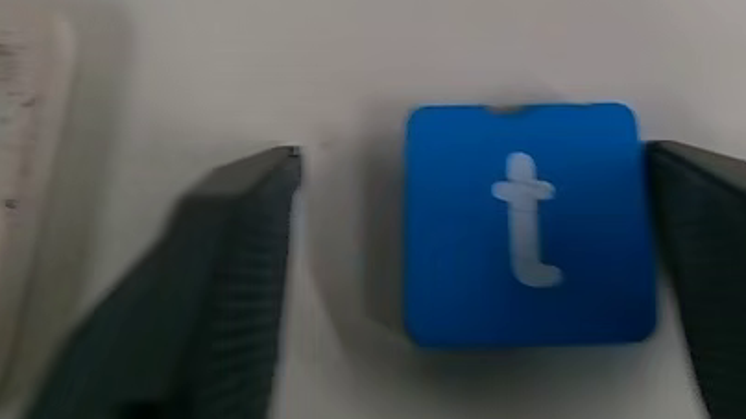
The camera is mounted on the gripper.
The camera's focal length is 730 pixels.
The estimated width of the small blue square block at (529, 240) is 34 mm.
